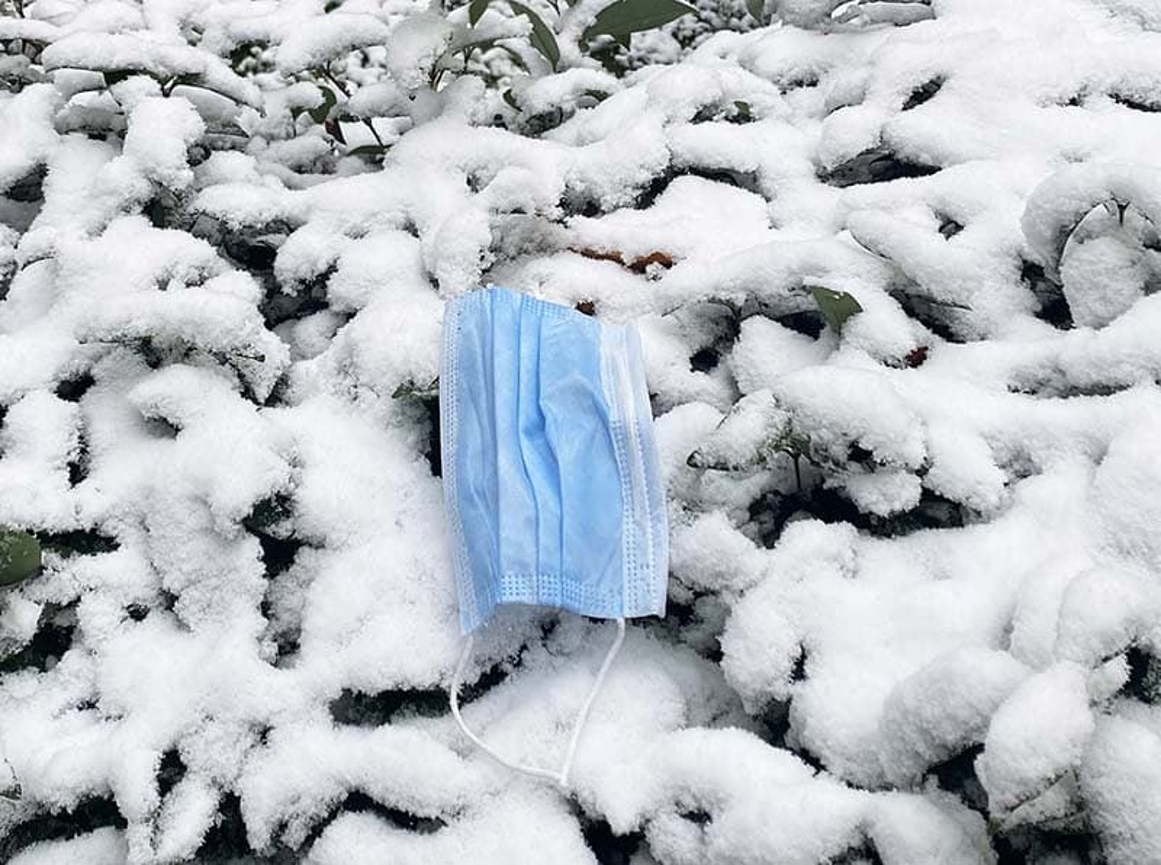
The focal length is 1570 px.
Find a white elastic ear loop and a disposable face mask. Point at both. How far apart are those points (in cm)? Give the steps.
White elastic ear loop: at (576, 724), depth ~ 75.7 cm
Disposable face mask: at (549, 472), depth ~ 82.2 cm
Difference in the image plane ~ 12.1 cm
Depth difference = 82.2 - 75.7 = 6.5 cm
Straight-line distance = sqrt(difference in the image plane**2 + depth difference**2) = sqrt(12.1**2 + 6.5**2) = 13.7 cm
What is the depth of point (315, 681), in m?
0.78
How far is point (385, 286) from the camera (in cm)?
94.6
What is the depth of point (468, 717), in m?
0.78
